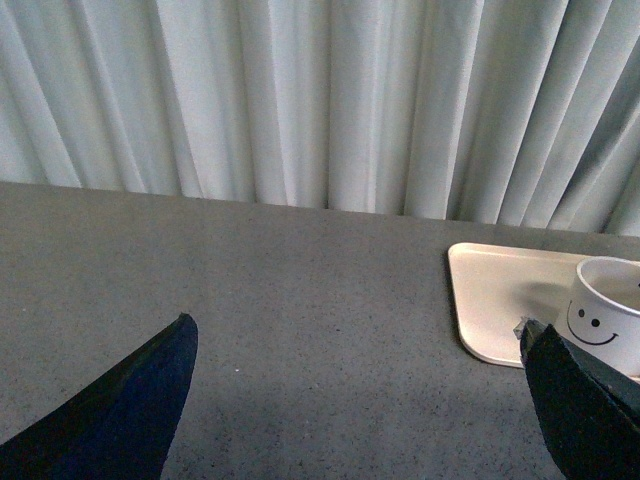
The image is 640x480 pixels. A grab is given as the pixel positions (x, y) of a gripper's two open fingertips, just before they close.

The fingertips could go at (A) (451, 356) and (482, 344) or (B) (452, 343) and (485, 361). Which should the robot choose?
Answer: A

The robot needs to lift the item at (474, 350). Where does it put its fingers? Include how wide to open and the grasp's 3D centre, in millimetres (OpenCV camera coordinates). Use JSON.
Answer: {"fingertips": [[455, 353], [478, 344]], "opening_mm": 31, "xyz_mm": [155, 109, 417]}

